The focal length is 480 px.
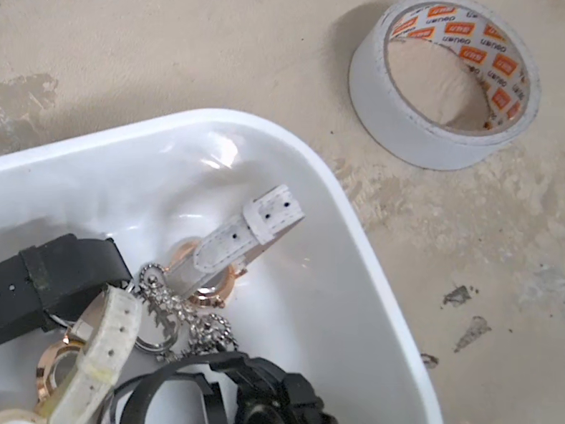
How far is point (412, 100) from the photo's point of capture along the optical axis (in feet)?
1.055

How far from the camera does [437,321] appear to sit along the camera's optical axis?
0.274 meters

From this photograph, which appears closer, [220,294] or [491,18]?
[220,294]

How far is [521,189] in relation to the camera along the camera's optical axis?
326mm

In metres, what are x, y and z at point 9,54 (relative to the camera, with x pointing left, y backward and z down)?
(0.142, -0.235, -0.081)

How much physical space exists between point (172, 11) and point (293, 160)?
133 mm

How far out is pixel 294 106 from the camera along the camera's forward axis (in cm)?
29.0

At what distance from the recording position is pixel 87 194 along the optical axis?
19.1 cm

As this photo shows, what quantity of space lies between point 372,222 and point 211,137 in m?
0.111

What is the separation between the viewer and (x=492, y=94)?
33.8cm

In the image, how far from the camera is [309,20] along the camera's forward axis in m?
0.318

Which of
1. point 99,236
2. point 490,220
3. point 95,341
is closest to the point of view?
point 95,341

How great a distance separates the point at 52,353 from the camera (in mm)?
179

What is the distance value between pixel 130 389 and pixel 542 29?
32.9 cm

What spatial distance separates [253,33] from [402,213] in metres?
0.124

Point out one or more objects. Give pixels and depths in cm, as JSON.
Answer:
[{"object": "white tape roll", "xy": [378, 85], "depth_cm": 28.9}]

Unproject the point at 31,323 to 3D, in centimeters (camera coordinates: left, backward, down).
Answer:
(9.3, -16.3, 3.9)
